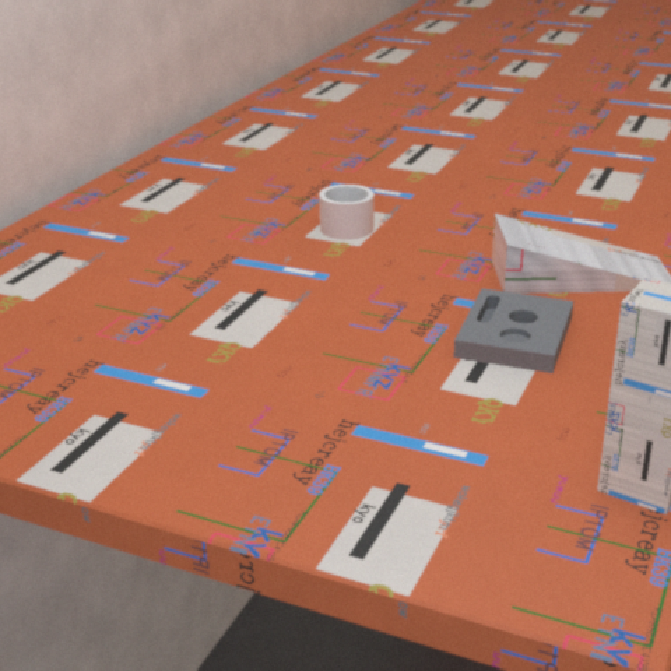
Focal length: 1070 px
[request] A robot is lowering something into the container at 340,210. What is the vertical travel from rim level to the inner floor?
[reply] around 2.7 cm
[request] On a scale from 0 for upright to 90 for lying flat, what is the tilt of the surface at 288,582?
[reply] around 0°
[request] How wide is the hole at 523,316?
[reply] around 2.2 cm
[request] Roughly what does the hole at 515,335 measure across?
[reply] around 2.2 cm
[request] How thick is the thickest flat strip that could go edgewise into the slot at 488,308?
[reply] around 1.1 cm
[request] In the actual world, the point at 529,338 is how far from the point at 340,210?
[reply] around 25.0 cm
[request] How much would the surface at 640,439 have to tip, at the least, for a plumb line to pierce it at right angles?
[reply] around 90°
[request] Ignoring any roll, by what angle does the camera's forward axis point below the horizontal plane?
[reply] around 29°
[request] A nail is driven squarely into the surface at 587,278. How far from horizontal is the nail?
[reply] around 0°
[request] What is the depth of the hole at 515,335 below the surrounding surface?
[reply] around 0.5 cm
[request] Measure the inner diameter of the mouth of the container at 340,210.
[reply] around 4.0 cm
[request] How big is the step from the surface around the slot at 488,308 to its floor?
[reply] around 1.2 cm
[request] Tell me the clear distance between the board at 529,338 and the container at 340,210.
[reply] around 16.4 cm
